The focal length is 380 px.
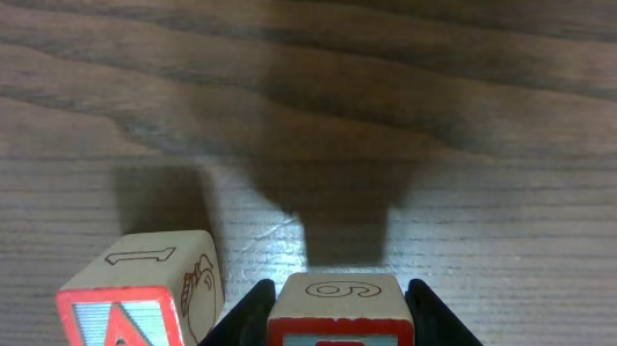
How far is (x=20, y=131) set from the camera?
11.6cm

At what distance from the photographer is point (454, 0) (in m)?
0.095

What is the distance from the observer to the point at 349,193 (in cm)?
11.4

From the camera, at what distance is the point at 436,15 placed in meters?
0.096

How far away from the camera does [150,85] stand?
10.9cm

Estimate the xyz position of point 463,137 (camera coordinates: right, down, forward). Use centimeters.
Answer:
(4.5, -1.0, 10.5)

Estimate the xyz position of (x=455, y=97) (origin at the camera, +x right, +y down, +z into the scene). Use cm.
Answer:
(4.1, -2.1, 10.2)

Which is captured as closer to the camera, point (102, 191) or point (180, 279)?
point (180, 279)

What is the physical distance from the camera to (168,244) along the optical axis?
0.372ft

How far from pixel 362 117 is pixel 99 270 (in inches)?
3.23

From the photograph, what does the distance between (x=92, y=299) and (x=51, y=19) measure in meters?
0.075

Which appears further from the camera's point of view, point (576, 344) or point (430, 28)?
point (576, 344)

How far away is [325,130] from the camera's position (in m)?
0.108

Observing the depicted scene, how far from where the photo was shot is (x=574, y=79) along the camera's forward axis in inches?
3.85

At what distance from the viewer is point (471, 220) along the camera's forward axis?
4.44 inches

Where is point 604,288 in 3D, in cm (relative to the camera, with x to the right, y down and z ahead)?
(9.7, 3.8, 11.6)

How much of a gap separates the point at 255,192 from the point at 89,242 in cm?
5.8

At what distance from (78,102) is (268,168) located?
0.057m

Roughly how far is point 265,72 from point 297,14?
0.018m

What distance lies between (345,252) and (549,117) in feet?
0.236
